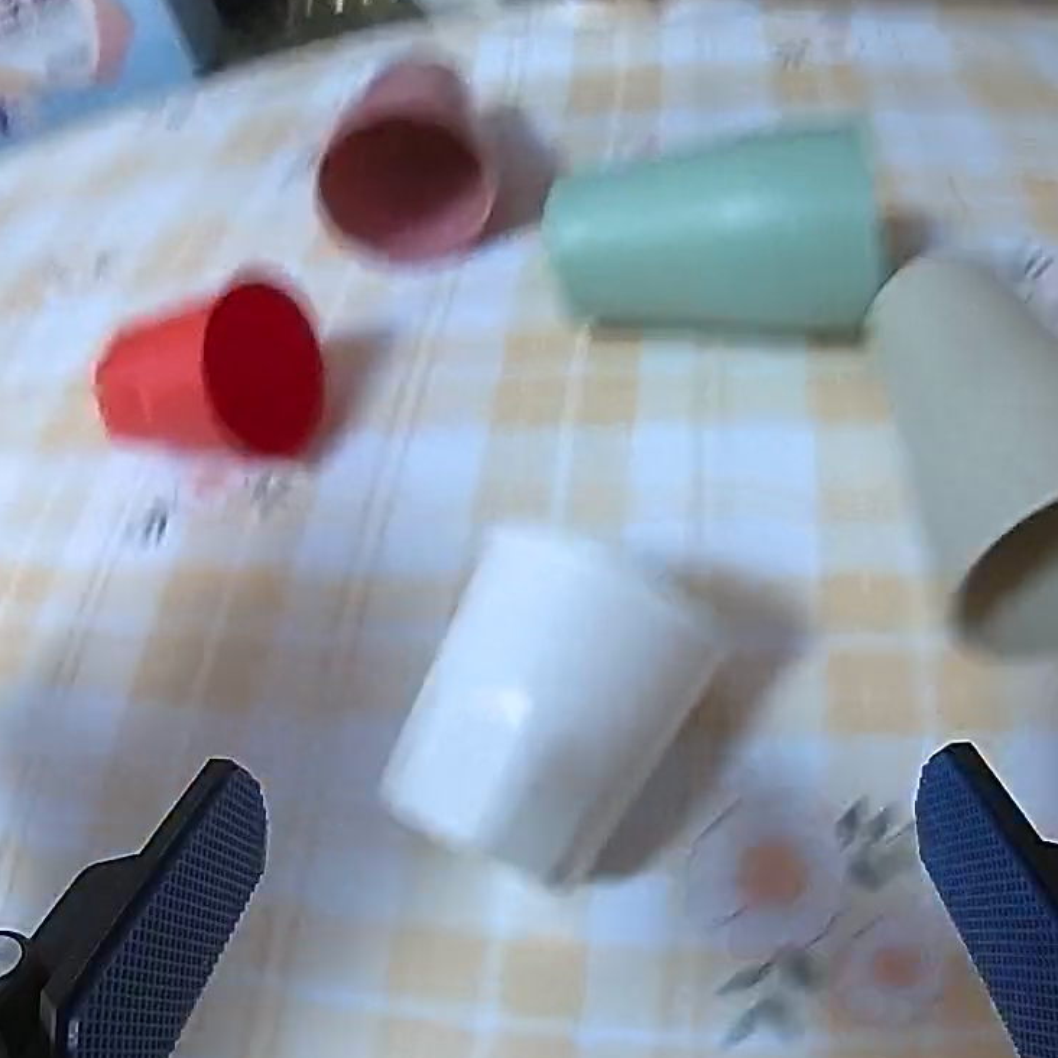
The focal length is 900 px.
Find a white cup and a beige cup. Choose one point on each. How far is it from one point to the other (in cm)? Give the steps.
White cup: pixel (568, 668), depth ~ 18.1 cm
Beige cup: pixel (1018, 479), depth ~ 18.0 cm
Offset in the image plane ~ 10.6 cm
Depth offset = 18.1 - 18.0 = 0.1 cm
Total distance = sqrt(offset in the image plane**2 + depth offset**2) = sqrt(10.6**2 + 0.1**2) = 10.6 cm
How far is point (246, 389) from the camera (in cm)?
28.7
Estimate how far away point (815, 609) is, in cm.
24.0
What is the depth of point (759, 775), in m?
0.22
